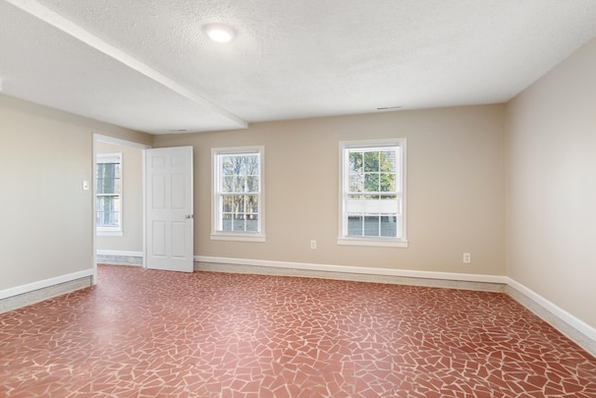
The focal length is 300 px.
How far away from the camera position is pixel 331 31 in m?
2.36

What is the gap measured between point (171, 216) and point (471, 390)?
4.95m

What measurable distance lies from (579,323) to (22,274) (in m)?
5.86

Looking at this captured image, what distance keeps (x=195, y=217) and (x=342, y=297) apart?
3092 mm

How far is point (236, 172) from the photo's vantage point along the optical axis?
5.42 meters

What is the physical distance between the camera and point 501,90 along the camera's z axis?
11.8 feet

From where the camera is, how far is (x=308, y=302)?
12.2 ft

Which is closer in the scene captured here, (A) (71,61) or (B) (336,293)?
(A) (71,61)

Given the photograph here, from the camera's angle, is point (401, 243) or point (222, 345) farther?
point (401, 243)

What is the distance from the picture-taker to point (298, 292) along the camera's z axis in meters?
4.11

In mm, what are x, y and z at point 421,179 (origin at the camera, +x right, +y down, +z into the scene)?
(1818, -286, 4376)

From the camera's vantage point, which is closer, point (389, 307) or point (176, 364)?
point (176, 364)

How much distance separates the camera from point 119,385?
2080 mm

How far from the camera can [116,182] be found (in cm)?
601

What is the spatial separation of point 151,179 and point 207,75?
3062 millimetres

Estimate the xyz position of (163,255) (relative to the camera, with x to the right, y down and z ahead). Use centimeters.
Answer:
(-242, 101, 546)

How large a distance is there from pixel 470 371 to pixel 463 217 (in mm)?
2502

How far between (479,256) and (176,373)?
3986mm

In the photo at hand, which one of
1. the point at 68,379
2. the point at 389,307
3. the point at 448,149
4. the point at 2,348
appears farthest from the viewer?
the point at 448,149

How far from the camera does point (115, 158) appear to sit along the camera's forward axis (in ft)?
19.6

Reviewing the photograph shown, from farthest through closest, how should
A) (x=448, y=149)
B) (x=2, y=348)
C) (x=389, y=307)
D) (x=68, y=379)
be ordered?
1. (x=448, y=149)
2. (x=389, y=307)
3. (x=2, y=348)
4. (x=68, y=379)

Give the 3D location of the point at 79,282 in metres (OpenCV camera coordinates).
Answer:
(-3.12, 1.19, 4.34)

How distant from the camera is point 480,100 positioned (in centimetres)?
396
